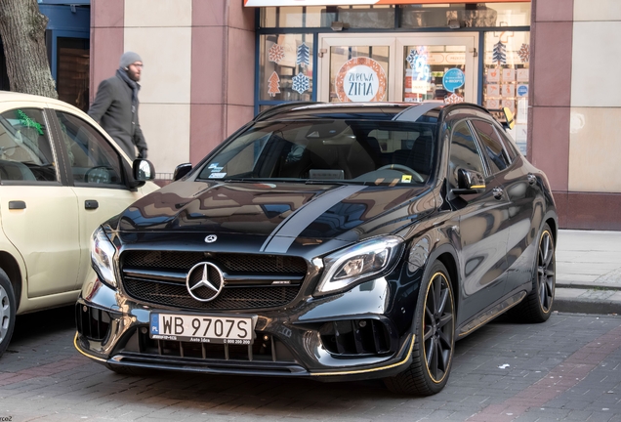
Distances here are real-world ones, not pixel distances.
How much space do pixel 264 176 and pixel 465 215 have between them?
1280 mm

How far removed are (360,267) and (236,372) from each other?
794 mm

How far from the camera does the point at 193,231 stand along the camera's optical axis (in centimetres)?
526

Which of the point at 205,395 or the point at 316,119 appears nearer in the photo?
the point at 205,395

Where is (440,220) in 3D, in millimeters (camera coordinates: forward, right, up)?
(5746, 728, -52)

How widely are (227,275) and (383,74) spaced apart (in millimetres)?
11715

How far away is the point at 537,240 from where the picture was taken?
7.78 meters

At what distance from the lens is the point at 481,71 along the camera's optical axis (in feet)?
51.9

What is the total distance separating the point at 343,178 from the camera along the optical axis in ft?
20.5

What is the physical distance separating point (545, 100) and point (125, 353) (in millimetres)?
10392

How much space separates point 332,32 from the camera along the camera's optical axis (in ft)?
54.2

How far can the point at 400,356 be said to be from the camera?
16.7 feet

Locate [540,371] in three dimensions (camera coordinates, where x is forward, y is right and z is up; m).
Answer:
(6.34, 1.42, -0.99)

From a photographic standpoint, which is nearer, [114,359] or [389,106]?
[114,359]

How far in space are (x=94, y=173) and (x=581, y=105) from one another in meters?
8.68

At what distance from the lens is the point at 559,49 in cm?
1438

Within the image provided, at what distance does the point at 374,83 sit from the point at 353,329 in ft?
38.5

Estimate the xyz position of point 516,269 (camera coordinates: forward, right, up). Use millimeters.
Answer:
(7172, 1432, -405)

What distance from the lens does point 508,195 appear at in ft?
23.2

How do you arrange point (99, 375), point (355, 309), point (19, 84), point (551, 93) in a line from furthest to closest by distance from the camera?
point (551, 93)
point (19, 84)
point (99, 375)
point (355, 309)

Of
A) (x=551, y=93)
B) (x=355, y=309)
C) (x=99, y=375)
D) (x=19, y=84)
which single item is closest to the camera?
(x=355, y=309)

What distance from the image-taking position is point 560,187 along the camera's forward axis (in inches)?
566
